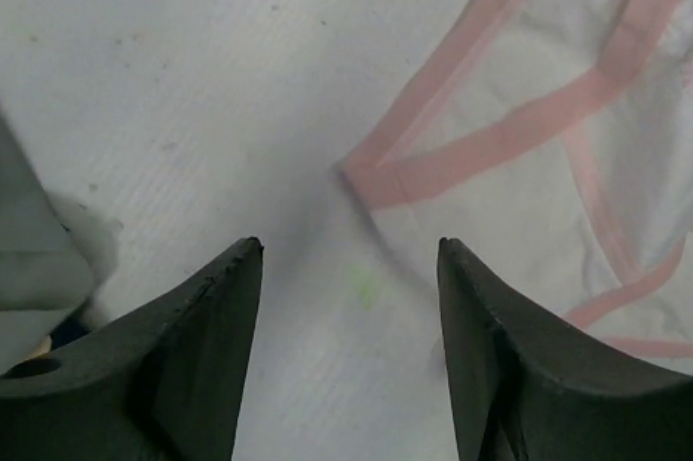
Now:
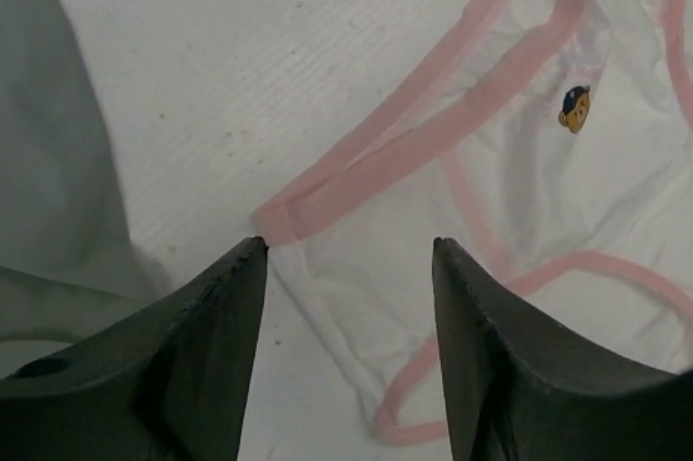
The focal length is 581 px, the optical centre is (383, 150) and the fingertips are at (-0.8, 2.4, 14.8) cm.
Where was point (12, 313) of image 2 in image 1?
out of view
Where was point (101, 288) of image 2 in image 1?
[12, 248]
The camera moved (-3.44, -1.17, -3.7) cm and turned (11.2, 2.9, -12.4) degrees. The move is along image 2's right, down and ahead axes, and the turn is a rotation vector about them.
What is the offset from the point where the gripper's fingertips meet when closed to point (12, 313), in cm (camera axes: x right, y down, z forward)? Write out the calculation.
Match in image 1: out of view, so can't triangulate
Estimated depth ≈ 21.1 cm
Right of the camera ≈ -13.7 cm
Down from the camera ≈ 6.0 cm
Offset = (right, down, depth) − fingertips = (-13.7, 6.0, 21.1) − (-0.8, 2.4, 14.8) = (-12.9, 3.6, 6.3) cm
Between the fingers? no
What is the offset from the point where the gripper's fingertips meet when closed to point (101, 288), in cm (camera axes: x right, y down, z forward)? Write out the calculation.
Match in image 1: (12, 248)
Lens distortion: small
With the camera's turn undone = (12, 248) rotated by (-11.2, -2.9, 12.4) degrees = (-73, 281)
Parallax in x = -73 − 101 = -174 px
Pixels from centre = -73 − 383 = -456 px
Depth = (focal length × move right − pixels from centre × move ahead) / parallax = (581 × (-3.44) − (-456) × (-3.7)) / (-174) = (-1998.64 − 1687.2) / (-174) = -3685.84 / (-174) = 21.2 cm
Right of the camera = (x − centre x) × depth / focal length = (101 − 383) × 21.2 / 581 = -10.3 cm
Down from the camera = (y − centre y) × depth / focal length = (288 − 150) × 21.2 / 581 = 5.0 cm
Offset = (right, down, depth) − fingertips = (-10.3, 5.0, 21.2) − (-0.8, 2.4, 14.8) = (-9.5, 2.6, 6.4) cm
Between the fingers? no
